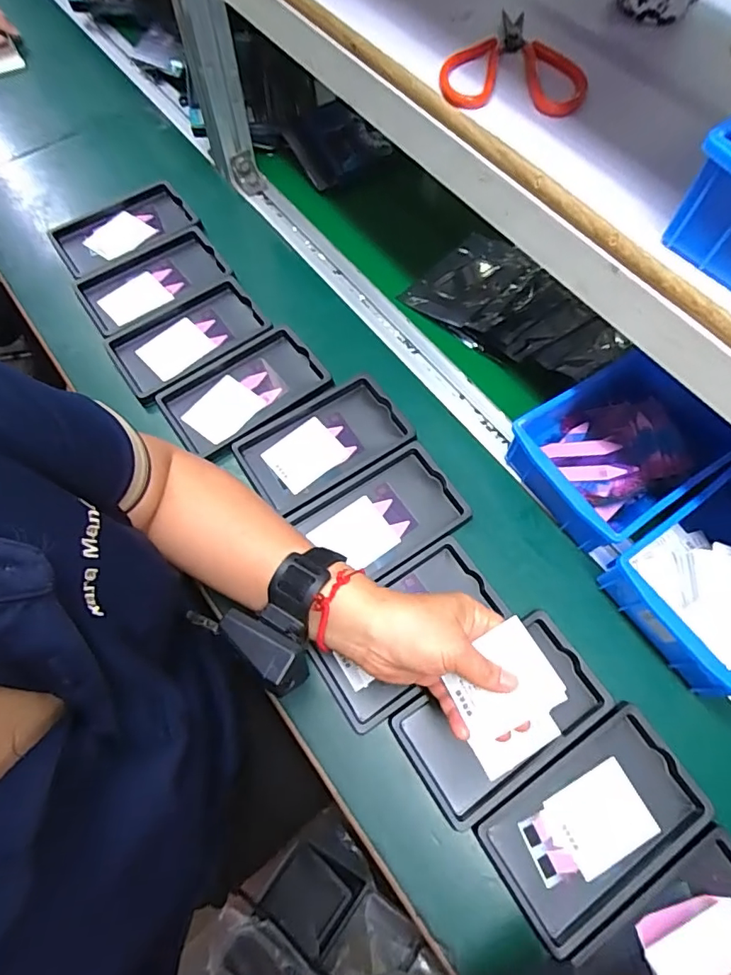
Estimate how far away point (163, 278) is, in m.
0.58
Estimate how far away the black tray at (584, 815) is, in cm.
38.4
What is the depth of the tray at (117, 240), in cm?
62.9
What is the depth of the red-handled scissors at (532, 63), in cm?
38.8
